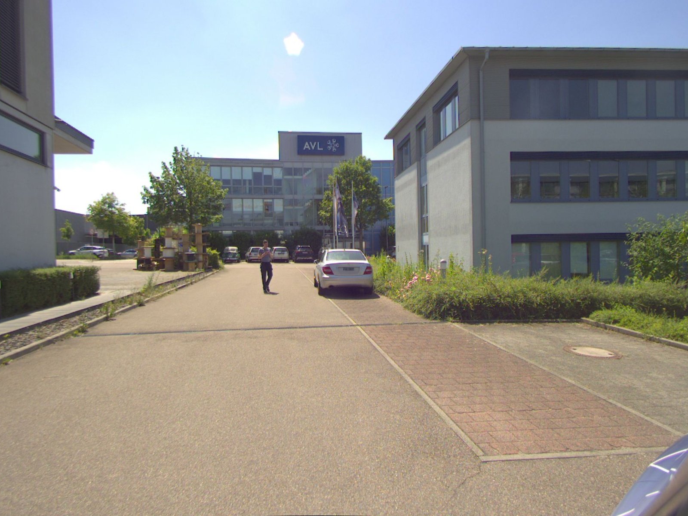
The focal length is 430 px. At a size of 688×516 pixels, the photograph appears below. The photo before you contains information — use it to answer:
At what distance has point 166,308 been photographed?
10.7 metres

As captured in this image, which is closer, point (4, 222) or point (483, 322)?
point (483, 322)

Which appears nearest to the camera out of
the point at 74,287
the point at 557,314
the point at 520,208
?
the point at 557,314

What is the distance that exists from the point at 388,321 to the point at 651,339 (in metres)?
4.37

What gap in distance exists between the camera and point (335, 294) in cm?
1356

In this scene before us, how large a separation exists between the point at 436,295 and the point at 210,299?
6952 millimetres

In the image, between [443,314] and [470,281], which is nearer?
[443,314]

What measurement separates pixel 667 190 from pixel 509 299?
14025 millimetres

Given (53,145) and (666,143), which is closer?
(53,145)

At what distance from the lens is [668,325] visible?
7508 millimetres

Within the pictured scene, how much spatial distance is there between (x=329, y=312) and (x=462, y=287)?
9.72 ft

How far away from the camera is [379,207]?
42.1 m

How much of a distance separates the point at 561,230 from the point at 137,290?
1592 centimetres

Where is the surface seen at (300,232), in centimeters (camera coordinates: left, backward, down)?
(485, -4675, -268)

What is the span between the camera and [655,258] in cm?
1204

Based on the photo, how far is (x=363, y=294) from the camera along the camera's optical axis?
43.9ft

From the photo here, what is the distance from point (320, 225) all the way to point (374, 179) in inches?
403

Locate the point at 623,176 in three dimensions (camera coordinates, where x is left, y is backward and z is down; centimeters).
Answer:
(-1134, -1796, -321)

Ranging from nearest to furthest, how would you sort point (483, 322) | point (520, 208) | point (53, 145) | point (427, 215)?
point (483, 322) < point (53, 145) < point (520, 208) < point (427, 215)

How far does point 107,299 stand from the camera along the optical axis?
36.2 ft

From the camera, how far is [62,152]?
14.7 meters

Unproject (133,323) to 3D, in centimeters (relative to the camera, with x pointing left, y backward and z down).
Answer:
(441, -871, 131)

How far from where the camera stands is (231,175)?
1908 inches
